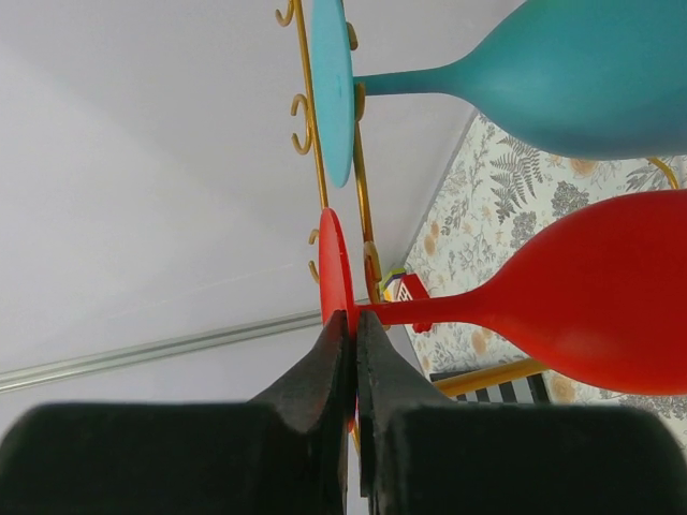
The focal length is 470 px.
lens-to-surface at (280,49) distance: 508 mm.
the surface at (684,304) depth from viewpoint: 139 mm.
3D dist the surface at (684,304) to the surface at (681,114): 73 mm.
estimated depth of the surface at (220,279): 855 mm.
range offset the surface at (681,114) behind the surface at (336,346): 57 mm.
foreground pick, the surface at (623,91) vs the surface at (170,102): The surface at (623,91).
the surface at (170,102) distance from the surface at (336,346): 497 mm.
